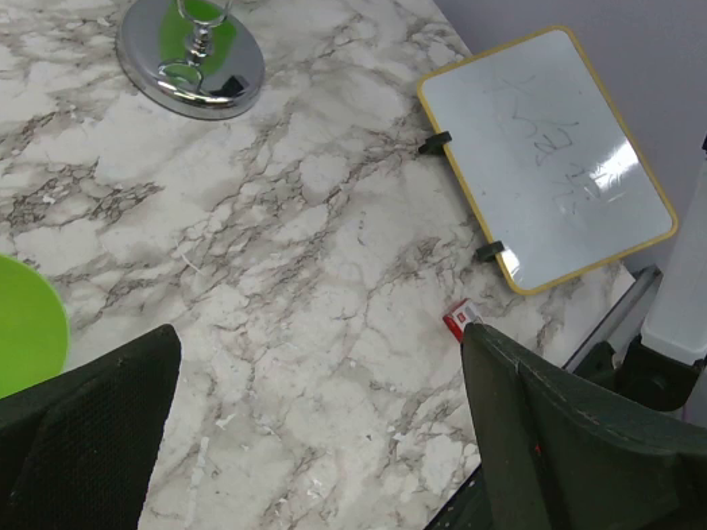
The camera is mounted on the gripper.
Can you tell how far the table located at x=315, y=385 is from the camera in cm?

Roughly 46.1cm from the viewpoint.

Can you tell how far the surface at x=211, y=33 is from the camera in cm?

Roughly 51.4cm from the viewpoint.

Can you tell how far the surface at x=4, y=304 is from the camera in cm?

Roughly 25.8cm from the viewpoint.

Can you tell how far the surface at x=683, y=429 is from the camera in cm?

Roughly 7.6cm from the viewpoint.

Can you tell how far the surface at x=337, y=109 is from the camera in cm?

Roughly 61.4cm from the viewpoint.

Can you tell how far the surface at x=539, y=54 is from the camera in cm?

Roughly 66.3cm from the viewpoint.

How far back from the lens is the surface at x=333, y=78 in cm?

The surface at x=333, y=78 sits about 63.3cm away.

